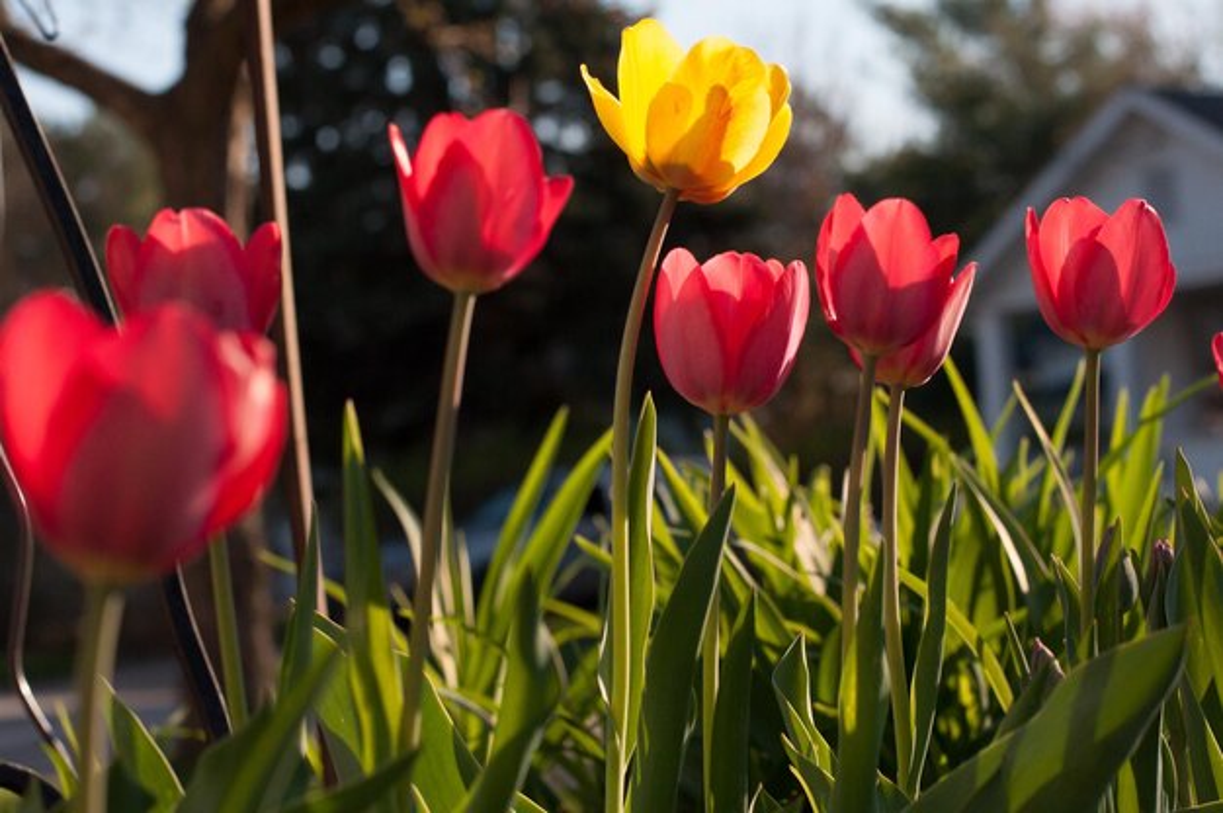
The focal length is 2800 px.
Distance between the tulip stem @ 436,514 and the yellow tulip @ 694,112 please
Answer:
roughly 27.1 cm
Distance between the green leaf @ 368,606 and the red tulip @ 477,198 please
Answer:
roughly 15.4 cm
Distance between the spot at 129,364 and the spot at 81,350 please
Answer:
roughly 2.3 cm
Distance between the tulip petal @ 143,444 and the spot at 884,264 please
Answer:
roughly 40.6 cm
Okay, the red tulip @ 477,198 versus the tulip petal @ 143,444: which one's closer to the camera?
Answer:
the tulip petal
